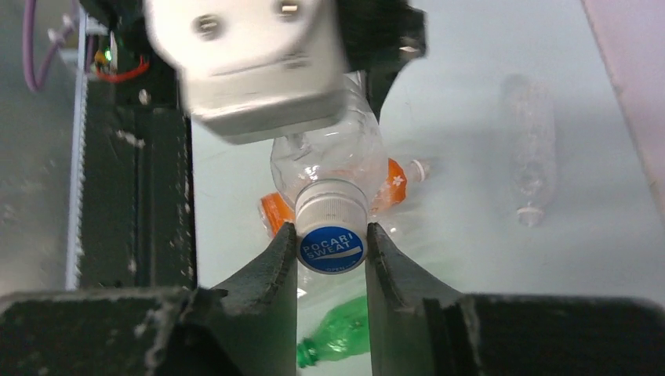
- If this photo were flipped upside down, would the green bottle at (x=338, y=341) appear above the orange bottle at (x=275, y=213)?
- Yes
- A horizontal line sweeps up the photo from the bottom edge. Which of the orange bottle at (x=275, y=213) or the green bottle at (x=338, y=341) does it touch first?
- The green bottle
